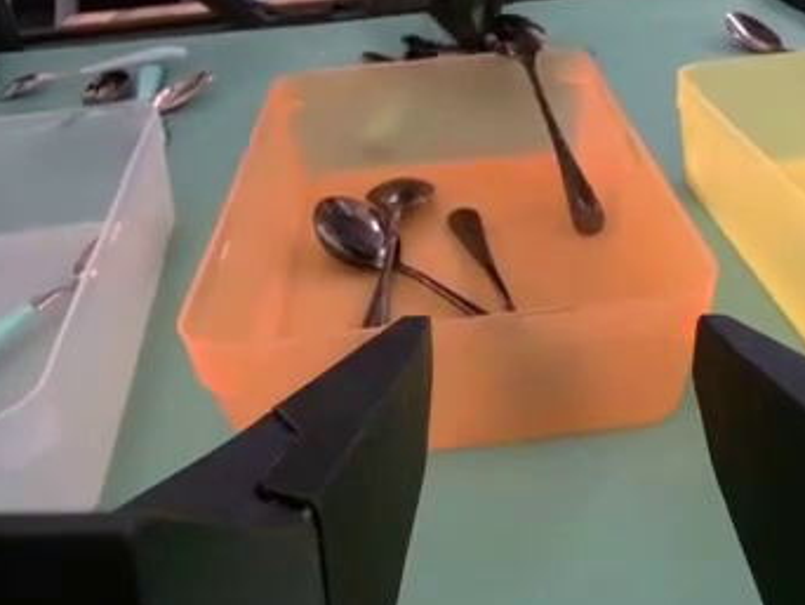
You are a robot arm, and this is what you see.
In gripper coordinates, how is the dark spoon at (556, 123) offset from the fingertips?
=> Right 0.015 m, down 0.041 m, forward 0.343 m.
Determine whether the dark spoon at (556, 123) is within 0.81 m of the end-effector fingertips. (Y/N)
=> Y.
